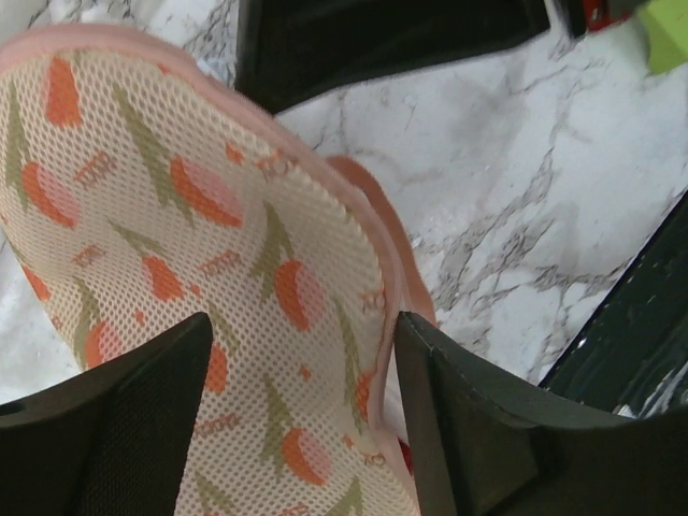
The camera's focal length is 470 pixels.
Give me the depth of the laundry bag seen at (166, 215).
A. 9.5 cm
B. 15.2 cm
B.
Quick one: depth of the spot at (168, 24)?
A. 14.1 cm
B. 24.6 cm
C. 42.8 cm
B.
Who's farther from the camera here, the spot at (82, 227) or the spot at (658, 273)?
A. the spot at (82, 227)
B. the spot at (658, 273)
B.
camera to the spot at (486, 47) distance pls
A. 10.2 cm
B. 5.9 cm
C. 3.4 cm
A.
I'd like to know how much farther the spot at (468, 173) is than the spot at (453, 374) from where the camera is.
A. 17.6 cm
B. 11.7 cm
A.
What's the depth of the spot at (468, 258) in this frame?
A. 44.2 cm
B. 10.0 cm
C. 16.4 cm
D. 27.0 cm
D.
